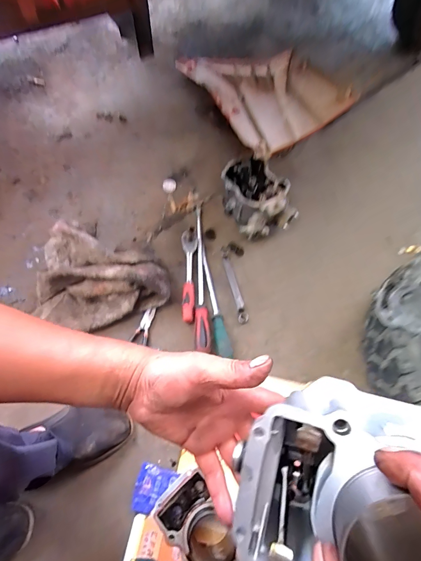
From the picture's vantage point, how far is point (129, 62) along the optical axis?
1.159m

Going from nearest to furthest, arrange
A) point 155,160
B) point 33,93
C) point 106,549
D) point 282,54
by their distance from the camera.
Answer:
point 106,549 → point 155,160 → point 33,93 → point 282,54

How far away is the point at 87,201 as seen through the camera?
865mm

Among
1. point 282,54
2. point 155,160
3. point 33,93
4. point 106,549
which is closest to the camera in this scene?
point 106,549

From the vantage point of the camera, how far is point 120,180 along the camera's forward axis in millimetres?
879

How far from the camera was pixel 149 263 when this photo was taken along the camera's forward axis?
719mm

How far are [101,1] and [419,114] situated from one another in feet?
3.025

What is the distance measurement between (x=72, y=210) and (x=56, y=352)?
66.8cm

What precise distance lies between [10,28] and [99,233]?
44.3 cm

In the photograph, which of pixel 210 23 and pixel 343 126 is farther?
pixel 210 23

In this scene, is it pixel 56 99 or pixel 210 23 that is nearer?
pixel 56 99

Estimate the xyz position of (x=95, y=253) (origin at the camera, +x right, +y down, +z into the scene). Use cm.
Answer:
(-24.9, -5.9, 70.9)

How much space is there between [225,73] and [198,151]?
32.0cm

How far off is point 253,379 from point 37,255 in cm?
74.2

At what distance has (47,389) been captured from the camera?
0.282 meters

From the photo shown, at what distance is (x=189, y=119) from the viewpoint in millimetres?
1073

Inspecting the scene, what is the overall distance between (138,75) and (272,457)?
1264mm

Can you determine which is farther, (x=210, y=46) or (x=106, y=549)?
(x=210, y=46)

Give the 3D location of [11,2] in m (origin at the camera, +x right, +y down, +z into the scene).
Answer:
(-0.327, -0.457, 0.537)

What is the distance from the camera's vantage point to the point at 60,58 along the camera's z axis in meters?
1.082

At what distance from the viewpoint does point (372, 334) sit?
0.685 metres

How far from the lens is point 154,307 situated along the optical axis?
0.733 m

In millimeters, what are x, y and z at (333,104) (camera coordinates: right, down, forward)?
(395, -567, 1049)
